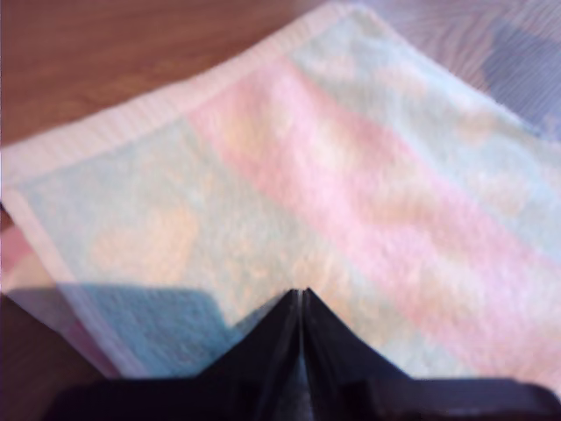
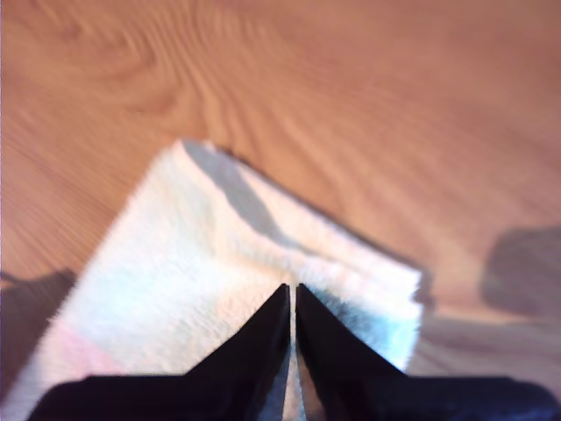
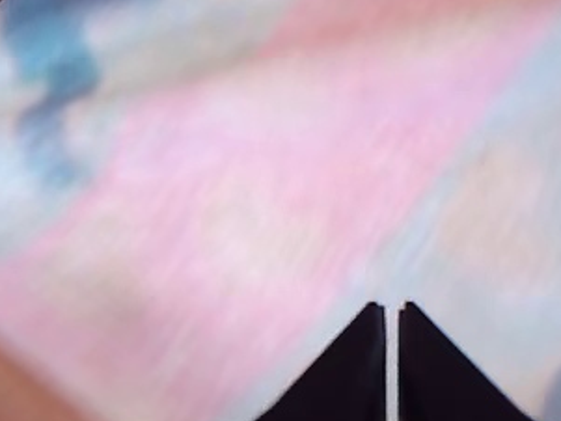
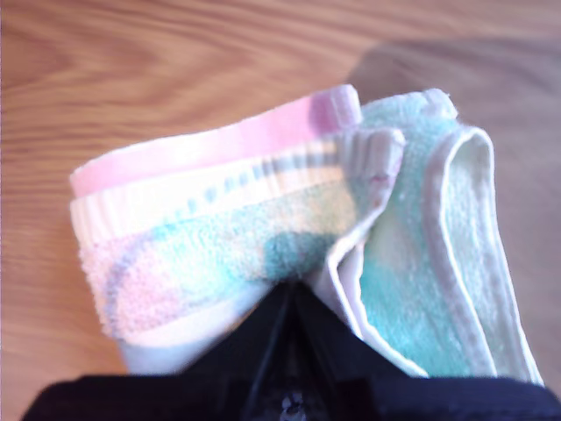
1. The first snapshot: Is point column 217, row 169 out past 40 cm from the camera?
No
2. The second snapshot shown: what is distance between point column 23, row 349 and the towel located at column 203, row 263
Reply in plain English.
As the crow flies, point column 23, row 349 to the towel located at column 203, row 263 is 10.1 cm.
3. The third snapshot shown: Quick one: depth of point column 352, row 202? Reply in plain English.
The range from the camera to point column 352, row 202 is 22.0 cm.
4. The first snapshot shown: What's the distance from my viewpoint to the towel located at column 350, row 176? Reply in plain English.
As far as I can tell, the towel located at column 350, row 176 is 19.3 cm from the camera.
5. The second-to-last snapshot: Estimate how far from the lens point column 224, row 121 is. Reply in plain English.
The depth of point column 224, row 121 is 24.2 cm.
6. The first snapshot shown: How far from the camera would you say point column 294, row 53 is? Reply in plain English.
Looking through the camera, point column 294, row 53 is about 22.7 cm away.
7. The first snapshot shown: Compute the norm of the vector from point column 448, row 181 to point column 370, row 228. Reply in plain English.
Measured in 3D, the distance from point column 448, row 181 to point column 370, row 228 is 5.4 cm.
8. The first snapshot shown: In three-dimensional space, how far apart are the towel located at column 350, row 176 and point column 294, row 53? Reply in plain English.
Taking depth into account, the towel located at column 350, row 176 and point column 294, row 53 are 8.5 cm apart.
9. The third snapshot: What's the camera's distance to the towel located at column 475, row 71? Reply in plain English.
The towel located at column 475, row 71 is at a depth of 21.9 cm.
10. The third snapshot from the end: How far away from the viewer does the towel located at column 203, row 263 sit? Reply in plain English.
Measured from the camera, the towel located at column 203, row 263 is 16.3 cm away.
